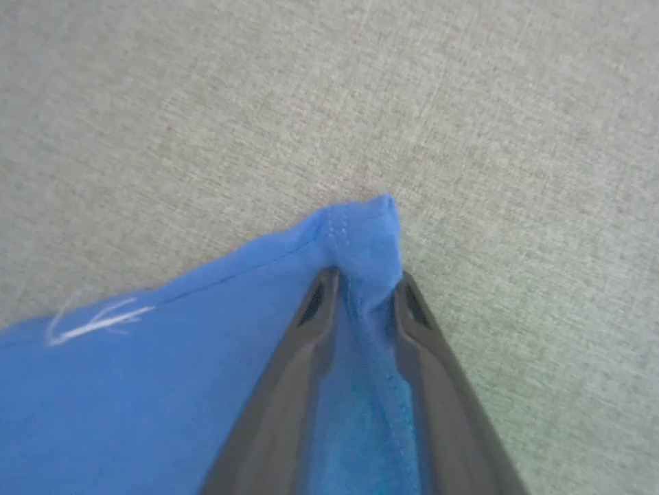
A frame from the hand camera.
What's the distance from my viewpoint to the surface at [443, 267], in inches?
approximately 3.8in
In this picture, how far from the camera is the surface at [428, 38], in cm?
approximately 10.2cm
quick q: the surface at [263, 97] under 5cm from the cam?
no
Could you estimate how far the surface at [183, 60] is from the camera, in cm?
approximately 10.3cm
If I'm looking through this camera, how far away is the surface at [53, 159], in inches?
approximately 4.0in
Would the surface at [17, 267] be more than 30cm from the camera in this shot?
no
